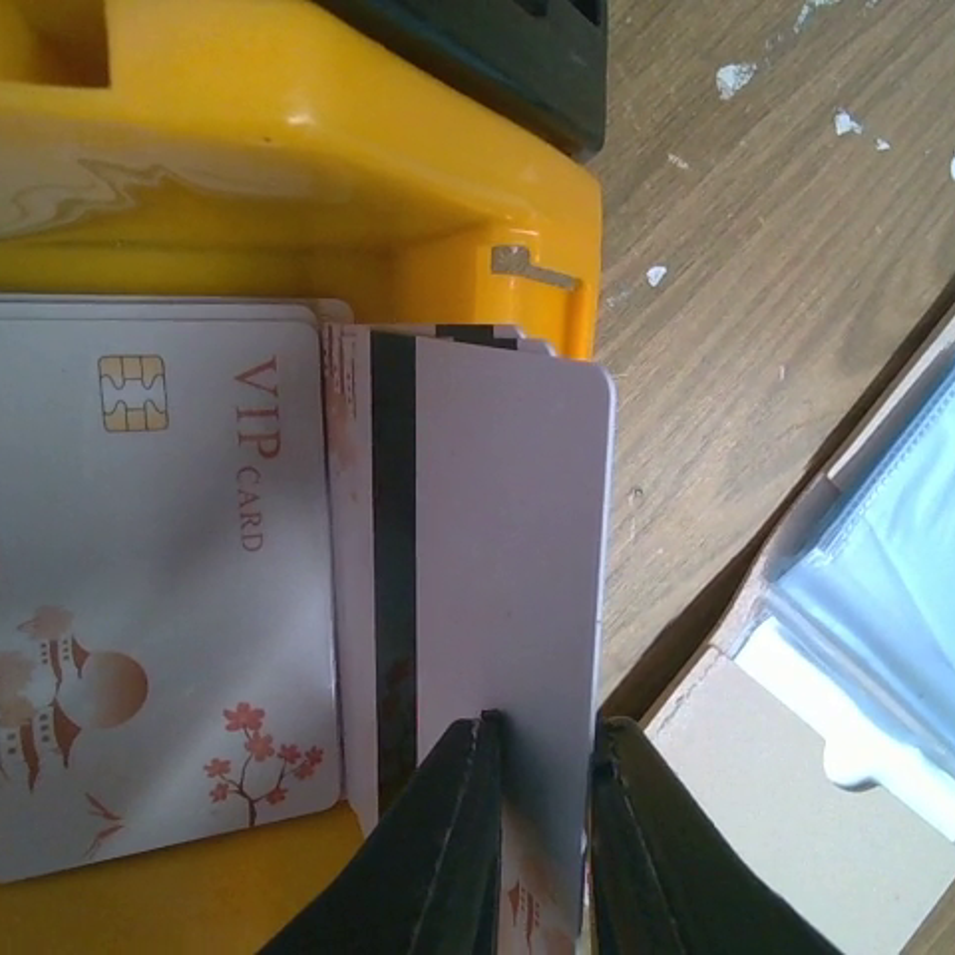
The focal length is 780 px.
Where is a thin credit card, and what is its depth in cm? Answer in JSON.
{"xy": [126, 486], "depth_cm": 11.7}
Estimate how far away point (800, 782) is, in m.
0.176
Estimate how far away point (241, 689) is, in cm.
12.8
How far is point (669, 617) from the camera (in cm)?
16.4
